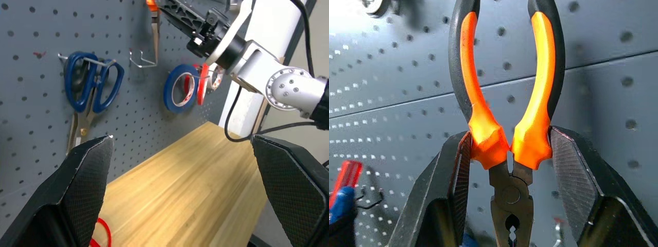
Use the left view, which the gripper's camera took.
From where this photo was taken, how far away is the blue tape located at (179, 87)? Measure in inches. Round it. 19 inches
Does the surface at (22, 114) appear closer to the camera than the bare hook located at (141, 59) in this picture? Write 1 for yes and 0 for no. 1
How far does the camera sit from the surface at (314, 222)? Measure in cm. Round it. 6 centimetres
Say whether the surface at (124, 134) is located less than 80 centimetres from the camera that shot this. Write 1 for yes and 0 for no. 1
